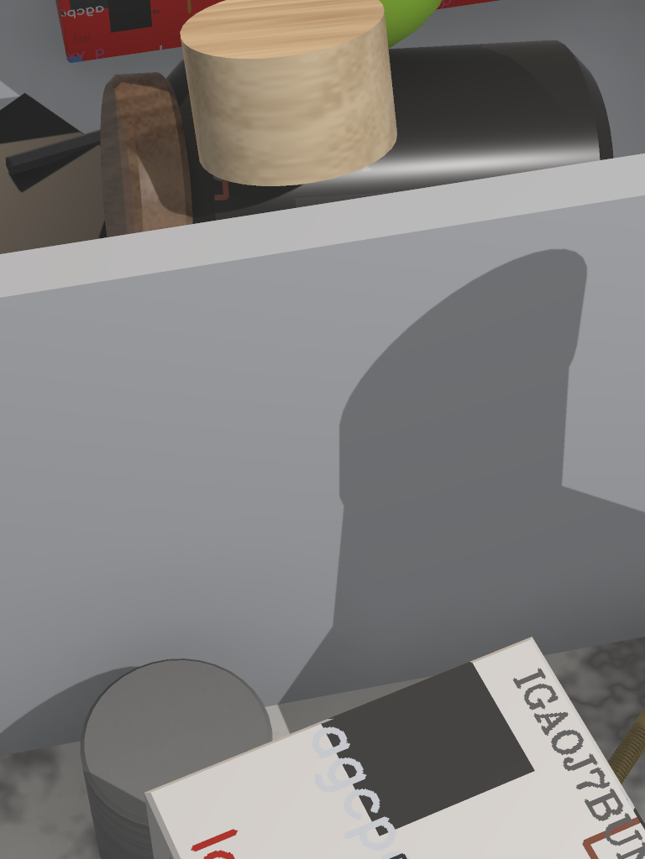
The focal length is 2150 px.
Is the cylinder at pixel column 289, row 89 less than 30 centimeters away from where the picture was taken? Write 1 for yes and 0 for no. 0
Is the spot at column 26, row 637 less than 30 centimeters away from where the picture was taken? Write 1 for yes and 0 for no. 0
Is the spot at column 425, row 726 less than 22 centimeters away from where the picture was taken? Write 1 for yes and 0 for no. 0
